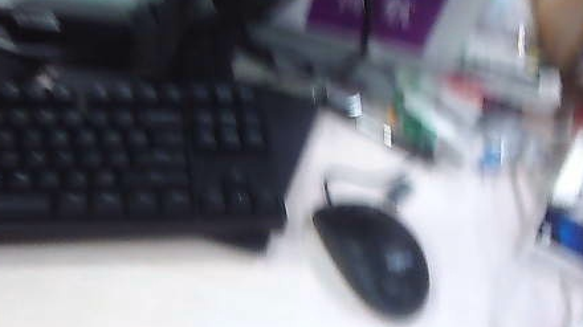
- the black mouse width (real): 5.9 cm
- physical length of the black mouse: 9.1 cm
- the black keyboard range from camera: 43.0 cm
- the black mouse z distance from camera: 42.7 cm
